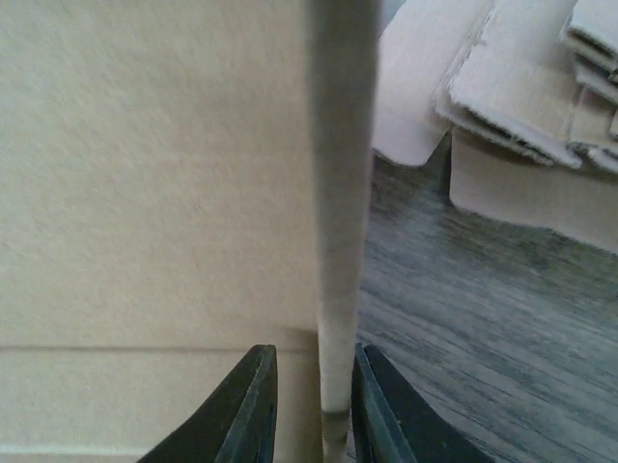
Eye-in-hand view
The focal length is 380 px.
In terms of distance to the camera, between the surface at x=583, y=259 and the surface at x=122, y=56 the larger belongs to the surface at x=583, y=259.
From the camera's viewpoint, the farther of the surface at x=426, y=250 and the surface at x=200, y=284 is the surface at x=426, y=250.
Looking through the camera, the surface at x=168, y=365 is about 0.122 m away.
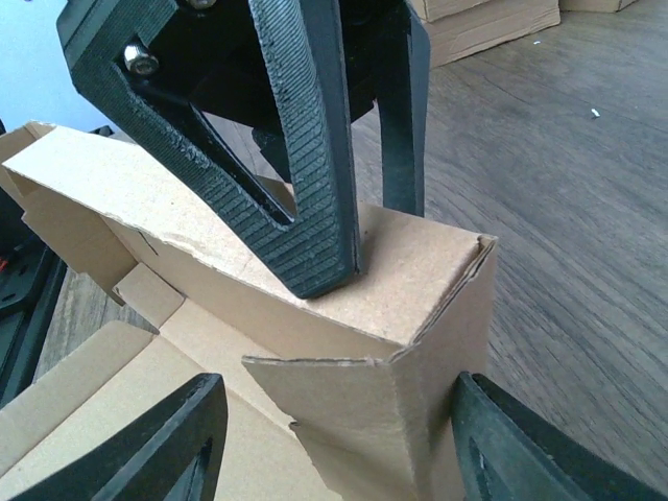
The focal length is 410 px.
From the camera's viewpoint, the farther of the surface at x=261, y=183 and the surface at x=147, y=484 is the surface at x=261, y=183.
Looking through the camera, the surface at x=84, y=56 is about 0.089 m away.
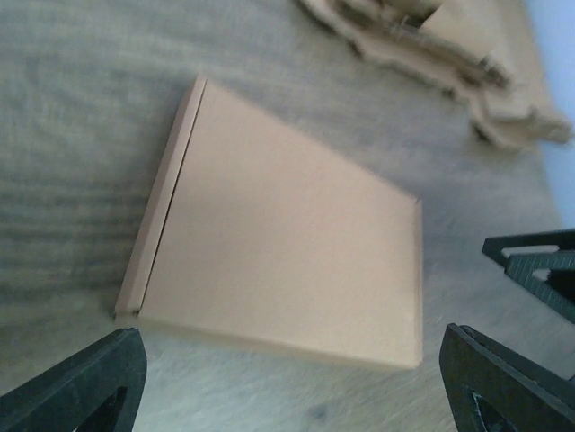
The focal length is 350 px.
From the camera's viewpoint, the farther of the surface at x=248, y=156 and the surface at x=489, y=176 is the surface at x=489, y=176.
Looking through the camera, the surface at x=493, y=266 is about 0.417 m away.
